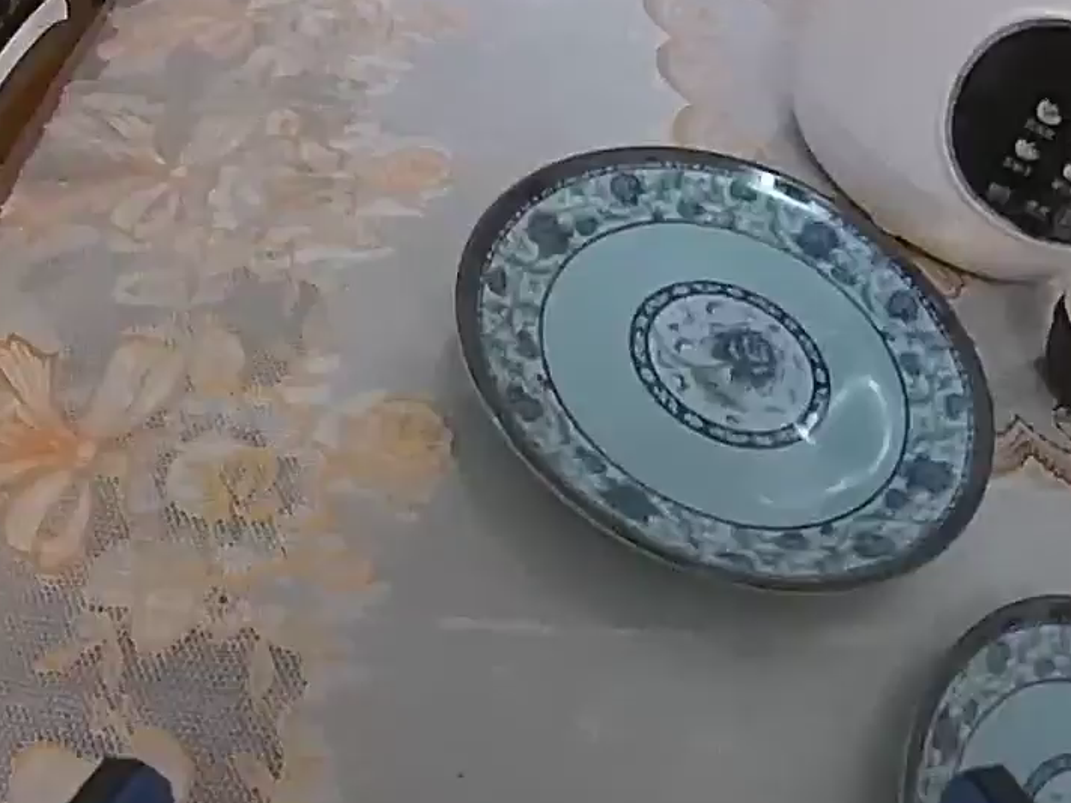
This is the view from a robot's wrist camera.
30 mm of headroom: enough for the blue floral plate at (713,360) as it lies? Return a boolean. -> true
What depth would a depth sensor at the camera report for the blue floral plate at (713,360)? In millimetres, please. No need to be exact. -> approximately 283 mm
